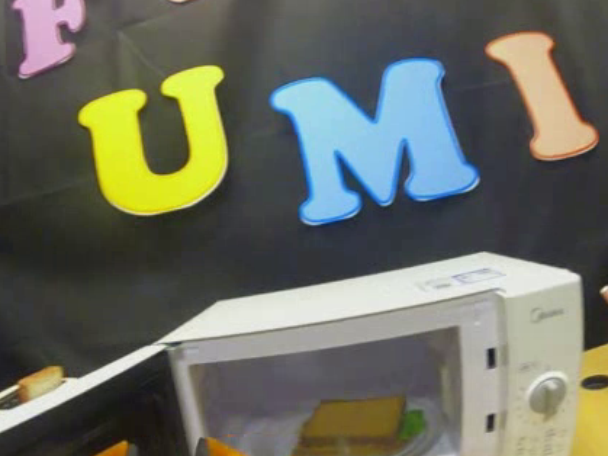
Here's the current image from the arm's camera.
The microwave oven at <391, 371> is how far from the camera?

~62.8 centimetres.

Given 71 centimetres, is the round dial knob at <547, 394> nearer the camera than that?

Yes.

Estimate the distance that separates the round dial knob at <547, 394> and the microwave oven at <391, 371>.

~29.0 centimetres.

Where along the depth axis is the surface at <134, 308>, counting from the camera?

~87.7 centimetres.

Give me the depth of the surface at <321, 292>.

~60.3 centimetres.

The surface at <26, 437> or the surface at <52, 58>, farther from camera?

The surface at <52, 58>.

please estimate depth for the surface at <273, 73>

~88.6 centimetres.

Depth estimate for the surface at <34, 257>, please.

~90.2 centimetres.

